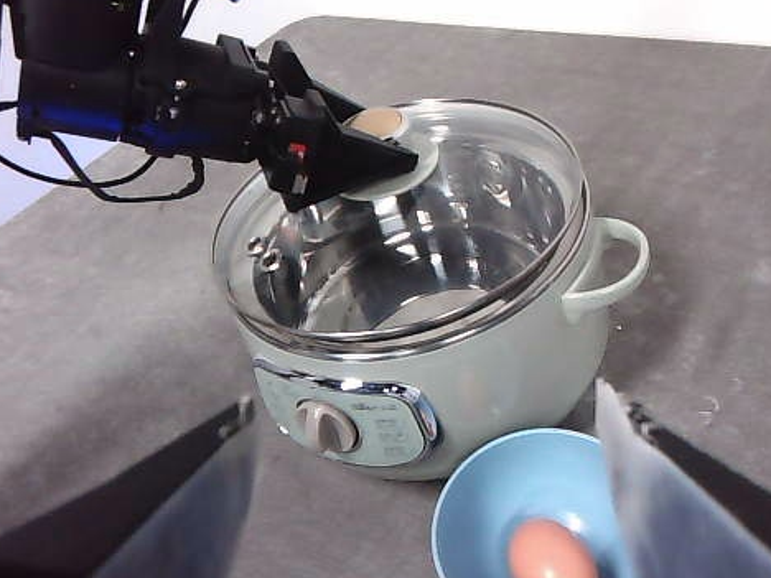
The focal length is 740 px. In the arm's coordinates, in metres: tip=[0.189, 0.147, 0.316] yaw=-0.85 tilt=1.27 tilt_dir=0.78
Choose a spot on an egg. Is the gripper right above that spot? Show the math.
Egg: at (552, 567)
Spot straight below the gripper: below the image
Gap right in the image ≈ 0.019 m
Gap up in the image ≈ 0.119 m
Image right, in the arm's axes = (cos(yaw), sin(yaw)) = (cos(-0.85), sin(-0.85)) = (0.660, -0.751)
Image up, in the arm's axes = (-sin(yaw), cos(yaw)) = (0.751, 0.660)
Move = gap right × image right + gap up × image up = 0.019 × (0.660, -0.751) + 0.119 × (0.751, 0.660) = (0.102, 0.064) m
Goal = tip + move = (0.189, 0.147) + (0.102, 0.064) = (0.291, 0.211) m
Distance to move = √(0.102² + 0.064²) = 0.120 m
Lined up (within 0.02 m)? 0.120 ≥ 0.02, so no
